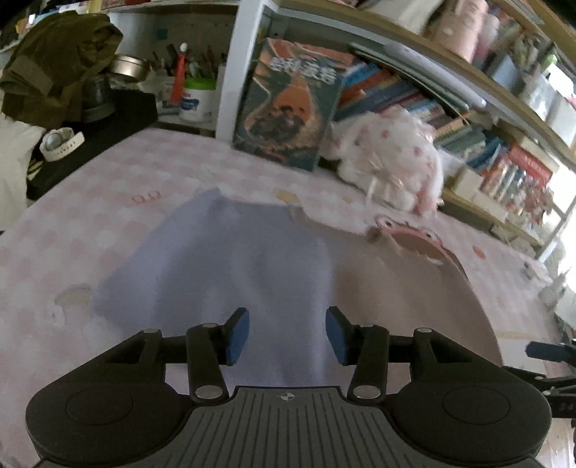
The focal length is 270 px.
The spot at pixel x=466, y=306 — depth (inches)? 10.0 inches
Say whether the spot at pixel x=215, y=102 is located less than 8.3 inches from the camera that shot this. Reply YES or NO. NO
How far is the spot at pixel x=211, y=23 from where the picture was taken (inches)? 21.1 inches
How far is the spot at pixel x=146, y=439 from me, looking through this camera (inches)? 1.5 inches
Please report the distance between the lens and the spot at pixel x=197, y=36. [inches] 22.0 inches
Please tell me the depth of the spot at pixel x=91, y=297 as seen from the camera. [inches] 7.7 inches
